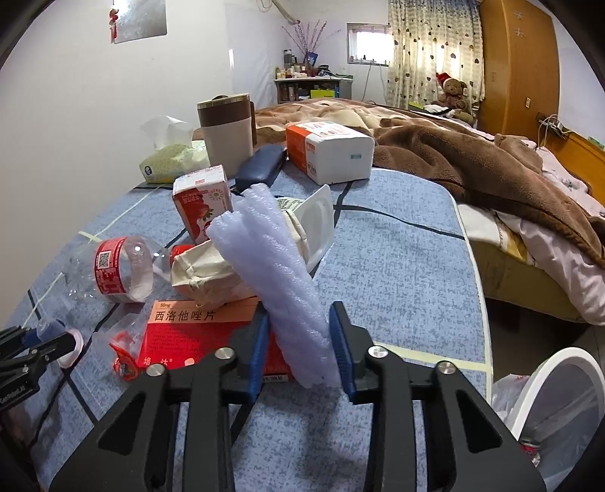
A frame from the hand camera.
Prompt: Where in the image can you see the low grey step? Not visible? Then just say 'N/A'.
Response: N/A

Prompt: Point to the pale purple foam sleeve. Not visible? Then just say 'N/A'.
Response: x=275, y=273

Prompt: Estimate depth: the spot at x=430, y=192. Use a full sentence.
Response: The spot at x=430, y=192 lies at roughly 29.4 cm from the camera.

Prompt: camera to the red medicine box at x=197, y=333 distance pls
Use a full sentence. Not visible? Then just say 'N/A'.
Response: The red medicine box at x=197, y=333 lies at roughly 13.8 cm from the camera.

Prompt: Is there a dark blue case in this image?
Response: yes

